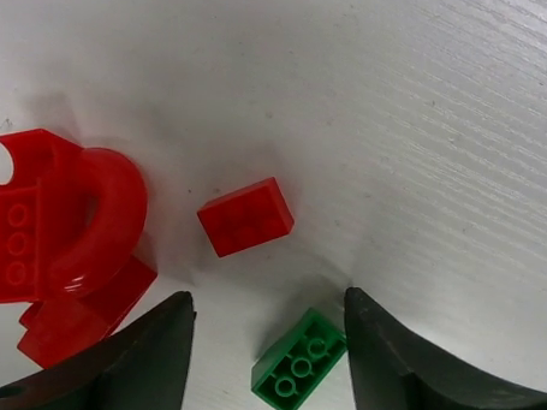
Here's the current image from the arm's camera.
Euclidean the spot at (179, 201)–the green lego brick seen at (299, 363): 6.4cm
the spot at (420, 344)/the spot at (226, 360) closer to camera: The spot at (420, 344)
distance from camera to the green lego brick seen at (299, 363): 14.8cm
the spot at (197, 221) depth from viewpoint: 15.1cm
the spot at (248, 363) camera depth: 16.6cm
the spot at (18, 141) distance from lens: 13.7cm
